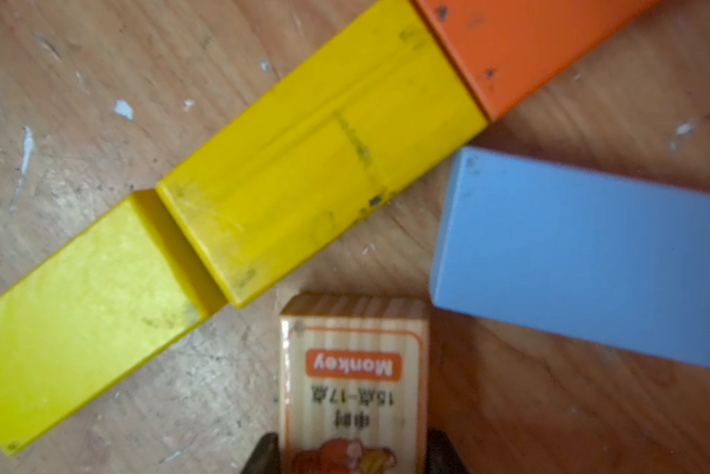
Would a person carrying the yellow block at x=373, y=111 over to the light blue block at x=636, y=265 have to move it toward the right or the left side of the photo?
right
Compared with 0.07 meters, is the yellow block at x=373, y=111 wider? Return a boolean.
false
Which vertical direction in the frame gets the yellow block at x=373, y=111 over to the light blue block at x=636, y=265?
down
